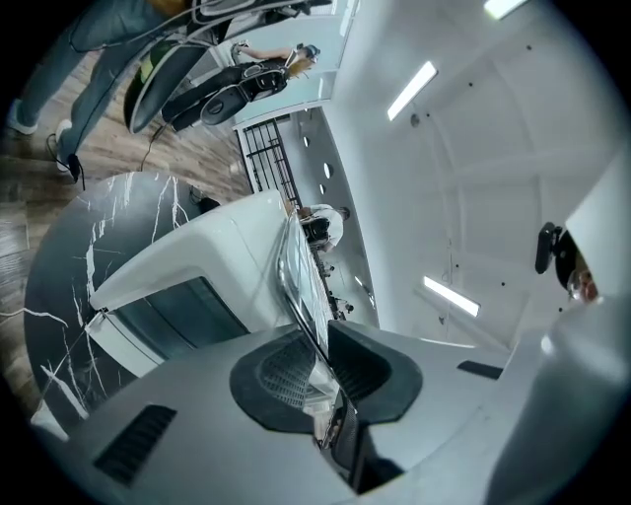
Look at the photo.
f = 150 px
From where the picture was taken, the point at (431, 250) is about 287 cm away.
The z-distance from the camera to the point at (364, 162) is 300 cm.
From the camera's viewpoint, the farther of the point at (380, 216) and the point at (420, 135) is the point at (380, 216).
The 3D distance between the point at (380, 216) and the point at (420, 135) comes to 194 cm.
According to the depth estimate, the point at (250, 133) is 271 cm from the camera.
